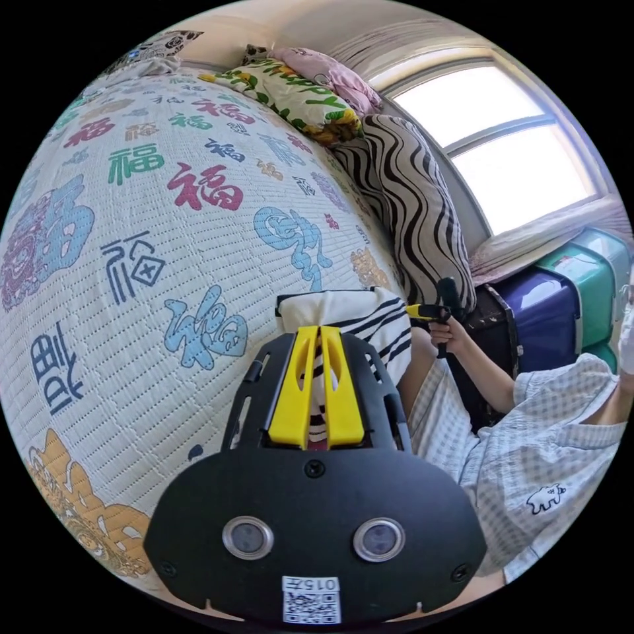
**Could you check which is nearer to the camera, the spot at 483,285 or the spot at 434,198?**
the spot at 434,198

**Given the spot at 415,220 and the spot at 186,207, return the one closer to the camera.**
the spot at 186,207

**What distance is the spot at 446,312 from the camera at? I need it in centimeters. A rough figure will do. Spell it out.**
thirty-nine centimetres

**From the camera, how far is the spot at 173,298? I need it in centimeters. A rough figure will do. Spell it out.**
eighteen centimetres

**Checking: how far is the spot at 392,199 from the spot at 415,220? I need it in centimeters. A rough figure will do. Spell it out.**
sixteen centimetres

